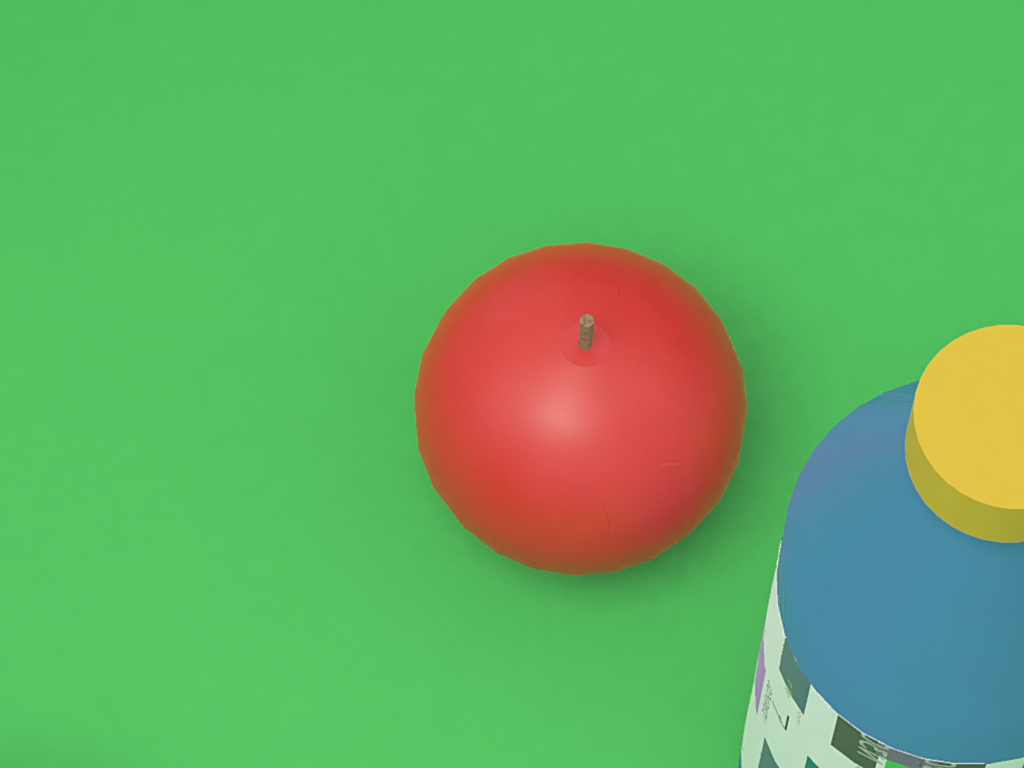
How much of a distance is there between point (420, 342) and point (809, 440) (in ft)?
0.255

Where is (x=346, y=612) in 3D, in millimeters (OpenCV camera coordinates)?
(-31, 43, 804)

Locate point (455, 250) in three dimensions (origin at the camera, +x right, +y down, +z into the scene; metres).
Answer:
(-0.011, -0.026, 0.836)

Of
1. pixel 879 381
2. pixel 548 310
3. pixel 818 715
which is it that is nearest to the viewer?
pixel 818 715

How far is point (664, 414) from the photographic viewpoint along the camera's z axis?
0.765m

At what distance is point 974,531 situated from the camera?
0.638 m

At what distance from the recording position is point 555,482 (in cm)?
76.4

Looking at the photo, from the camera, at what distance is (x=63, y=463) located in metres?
0.816

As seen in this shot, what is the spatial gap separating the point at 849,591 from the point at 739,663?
0.137 m

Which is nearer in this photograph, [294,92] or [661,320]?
[661,320]

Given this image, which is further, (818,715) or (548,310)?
(548,310)

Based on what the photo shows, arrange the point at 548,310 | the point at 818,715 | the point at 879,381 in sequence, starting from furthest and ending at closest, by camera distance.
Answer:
the point at 879,381, the point at 548,310, the point at 818,715

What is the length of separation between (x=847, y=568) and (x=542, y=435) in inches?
4.31

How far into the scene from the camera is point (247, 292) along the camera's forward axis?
2.727 ft

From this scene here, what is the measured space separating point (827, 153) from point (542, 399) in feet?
0.367

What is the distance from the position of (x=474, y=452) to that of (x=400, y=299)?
7.0cm

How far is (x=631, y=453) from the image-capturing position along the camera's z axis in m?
0.763

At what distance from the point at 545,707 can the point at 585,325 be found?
82mm

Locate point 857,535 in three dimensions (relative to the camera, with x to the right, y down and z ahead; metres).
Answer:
(0.054, 0.024, 0.663)

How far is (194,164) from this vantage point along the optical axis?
843 millimetres

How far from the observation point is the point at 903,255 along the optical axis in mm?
837

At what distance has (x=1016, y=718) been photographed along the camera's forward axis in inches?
26.33
